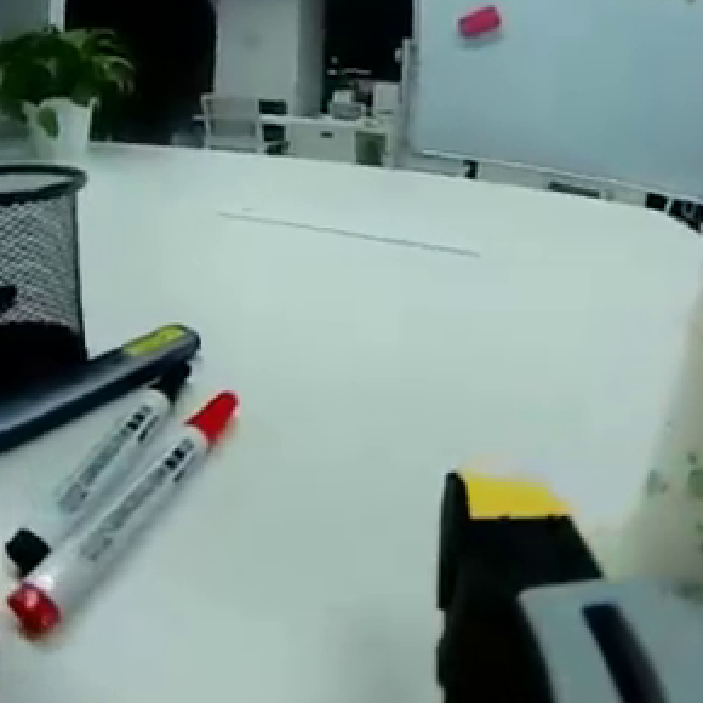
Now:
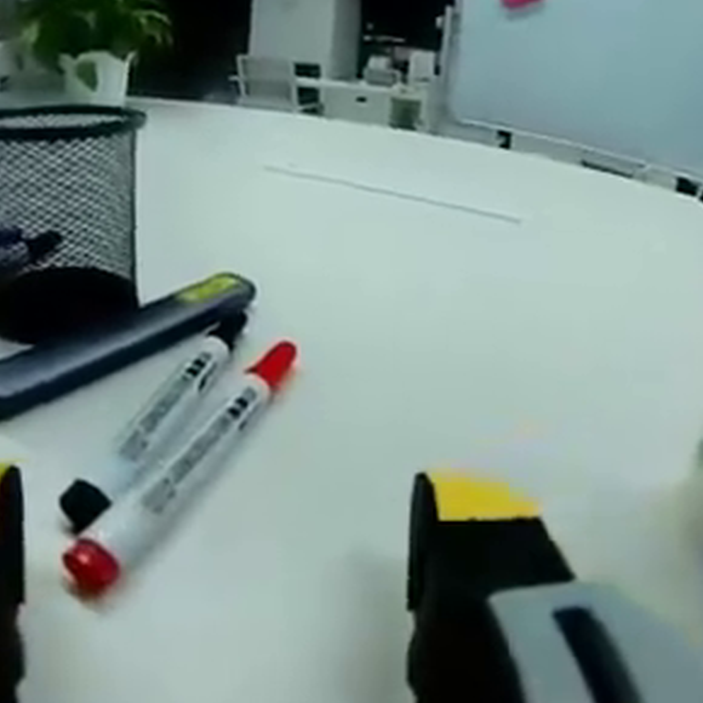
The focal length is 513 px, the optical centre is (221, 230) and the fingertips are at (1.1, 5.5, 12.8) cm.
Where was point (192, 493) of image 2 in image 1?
[128, 542]
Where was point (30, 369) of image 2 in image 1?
out of view
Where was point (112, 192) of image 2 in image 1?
[54, 253]
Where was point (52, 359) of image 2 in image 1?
[1, 415]
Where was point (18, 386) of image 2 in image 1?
out of view
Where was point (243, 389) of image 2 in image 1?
[181, 440]
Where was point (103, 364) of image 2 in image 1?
[49, 419]
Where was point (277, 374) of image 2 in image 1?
[217, 425]
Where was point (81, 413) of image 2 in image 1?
[27, 466]
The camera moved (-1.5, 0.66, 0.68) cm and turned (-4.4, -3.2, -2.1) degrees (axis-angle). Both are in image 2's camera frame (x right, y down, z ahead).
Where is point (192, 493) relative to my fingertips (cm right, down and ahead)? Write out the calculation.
Match in image 1: (128, 542)
Lens distortion: too large to triangulate
Depth by eye ≈ 14.1 cm
Right of the camera ≈ -0.9 cm
Down from the camera ≈ 8.0 cm
From the fingertips = (right, down, depth) − fingertips = (-0.9, 8.0, 14.1) − (1.1, 5.5, 12.8) = (-2.0, 2.5, 1.3) cm
Is that point where the fingertips would close? no
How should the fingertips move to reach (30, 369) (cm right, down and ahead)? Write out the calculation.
Match in image 1: out of view, so can't triangulate
Depth by eye ≈ 17.8 cm
Right of the camera ≈ -7.2 cm
Down from the camera ≈ 5.2 cm
From the fingertips = (right, down, depth) − fingertips = (-7.2, 5.2, 17.8) − (1.1, 5.5, 12.8) = (-8.3, -0.3, 5.0) cm
Is that point where the fingertips would close? no
